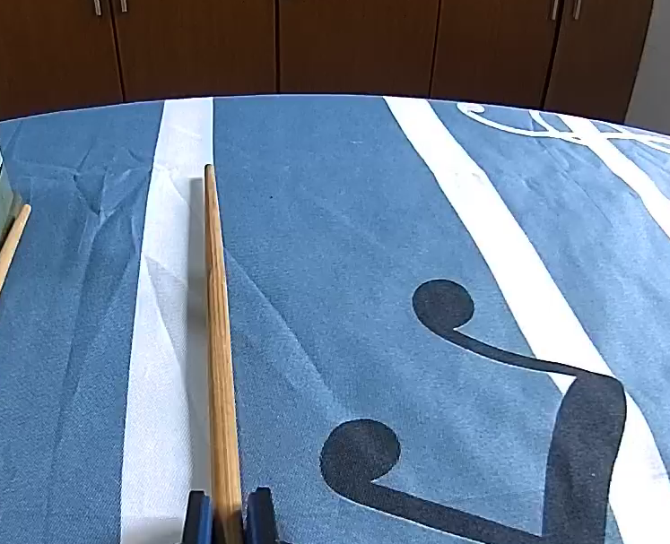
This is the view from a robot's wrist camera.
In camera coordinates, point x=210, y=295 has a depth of 7.0 in.
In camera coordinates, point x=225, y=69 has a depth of 50.5 in.
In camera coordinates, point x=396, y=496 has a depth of 5.2 in.
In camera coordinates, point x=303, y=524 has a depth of 4.8 in.
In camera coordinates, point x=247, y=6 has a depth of 47.0 in.
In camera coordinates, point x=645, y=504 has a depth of 5.3 in.
